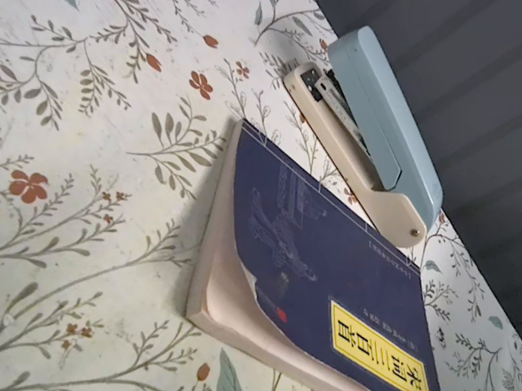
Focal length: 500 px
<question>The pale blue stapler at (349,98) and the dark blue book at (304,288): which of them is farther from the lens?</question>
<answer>The pale blue stapler.</answer>
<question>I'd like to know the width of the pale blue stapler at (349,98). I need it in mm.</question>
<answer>About 63 mm.</answer>
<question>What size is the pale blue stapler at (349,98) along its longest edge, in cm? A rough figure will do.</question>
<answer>About 14 cm.</answer>
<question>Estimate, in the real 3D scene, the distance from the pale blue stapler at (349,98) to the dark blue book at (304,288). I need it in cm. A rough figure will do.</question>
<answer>About 15 cm.</answer>
